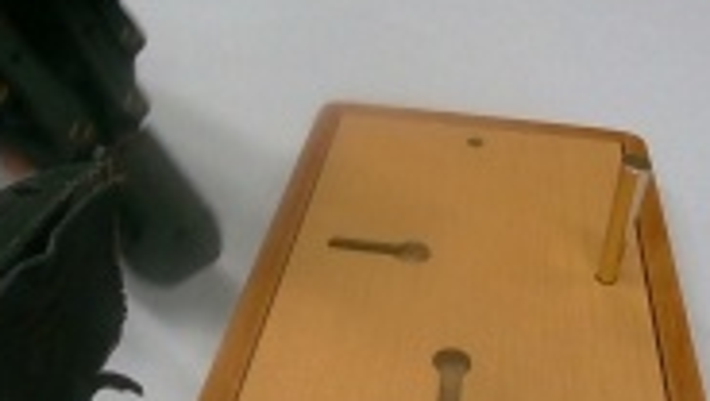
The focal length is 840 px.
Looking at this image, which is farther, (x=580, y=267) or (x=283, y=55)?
(x=283, y=55)

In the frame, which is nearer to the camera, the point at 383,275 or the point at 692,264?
the point at 383,275

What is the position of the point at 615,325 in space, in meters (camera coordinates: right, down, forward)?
(0.070, 0.034, 0.226)

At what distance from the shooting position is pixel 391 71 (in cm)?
39.3

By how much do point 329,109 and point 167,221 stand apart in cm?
11.4

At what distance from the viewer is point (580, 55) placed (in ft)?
1.349

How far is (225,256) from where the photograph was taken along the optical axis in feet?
0.916

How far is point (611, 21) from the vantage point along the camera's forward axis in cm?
44.8

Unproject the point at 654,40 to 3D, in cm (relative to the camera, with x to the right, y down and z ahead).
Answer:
(15.5, -8.3, 43.1)

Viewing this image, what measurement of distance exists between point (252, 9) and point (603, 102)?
0.626ft

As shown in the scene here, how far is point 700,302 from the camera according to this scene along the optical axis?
0.873 feet

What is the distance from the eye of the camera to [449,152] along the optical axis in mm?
292

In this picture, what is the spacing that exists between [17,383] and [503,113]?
1.024ft

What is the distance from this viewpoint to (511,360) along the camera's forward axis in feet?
0.706

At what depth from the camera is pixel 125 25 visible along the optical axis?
0.756ft

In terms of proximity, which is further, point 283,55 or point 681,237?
point 283,55

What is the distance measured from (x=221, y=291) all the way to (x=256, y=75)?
14.9cm

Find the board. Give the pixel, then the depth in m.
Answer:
[468, 329], 0.224 m
